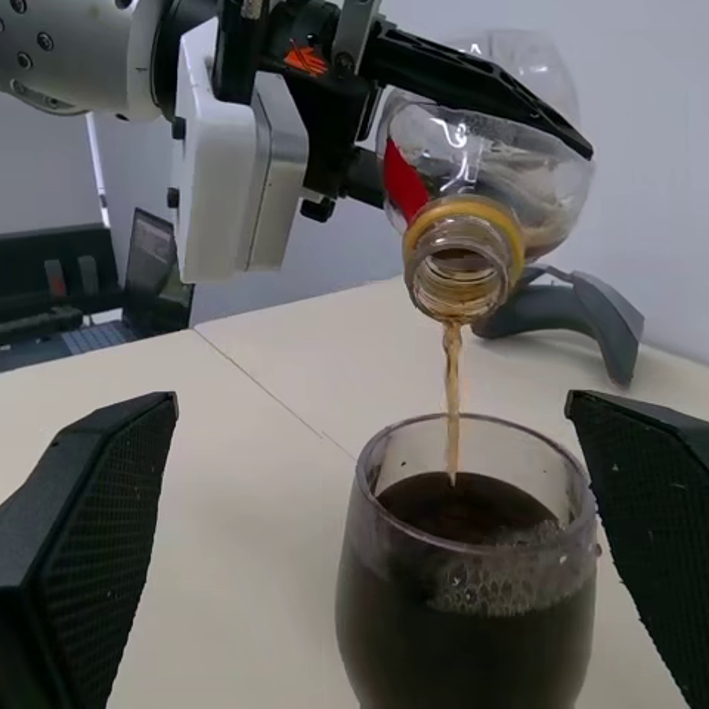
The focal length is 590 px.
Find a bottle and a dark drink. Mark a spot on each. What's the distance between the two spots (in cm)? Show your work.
Bottle: at (485, 191), depth ~ 14.7 cm
Dark drink: at (445, 628), depth ~ 13.3 cm
Gap in the image plane ~ 10.5 cm
Depth gap = 14.7 - 13.3 = 1.4 cm
Distance = sqrt(gap in the image plane**2 + depth gap**2) = sqrt(10.5**2 + 1.4**2) = 10.6 cm
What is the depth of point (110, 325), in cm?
101.8
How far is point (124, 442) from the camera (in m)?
0.076
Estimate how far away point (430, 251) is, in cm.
13.7
